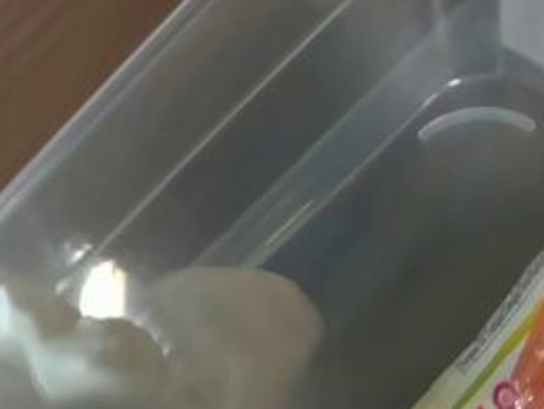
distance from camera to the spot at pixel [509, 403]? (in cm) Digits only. 16.4
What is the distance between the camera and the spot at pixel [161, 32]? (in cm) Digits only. 14.0
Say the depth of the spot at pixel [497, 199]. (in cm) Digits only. 20.3
